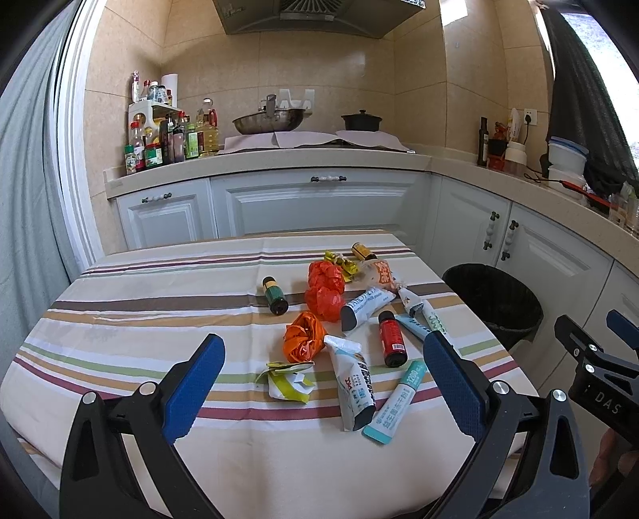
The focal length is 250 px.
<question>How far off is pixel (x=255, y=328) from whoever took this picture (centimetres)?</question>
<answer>About 27.6 centimetres from the camera.</answer>
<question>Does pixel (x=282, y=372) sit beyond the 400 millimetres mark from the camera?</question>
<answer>No.</answer>
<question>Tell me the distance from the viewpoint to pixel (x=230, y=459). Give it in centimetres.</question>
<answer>13.7 centimetres from the camera.</answer>
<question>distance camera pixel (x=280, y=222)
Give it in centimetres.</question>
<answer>Somewhere near 82.5 centimetres.</answer>
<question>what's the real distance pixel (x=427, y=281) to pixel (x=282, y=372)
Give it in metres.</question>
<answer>Close to 0.272 metres.</answer>
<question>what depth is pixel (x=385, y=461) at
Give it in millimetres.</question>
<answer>I'd say 140 millimetres.</answer>
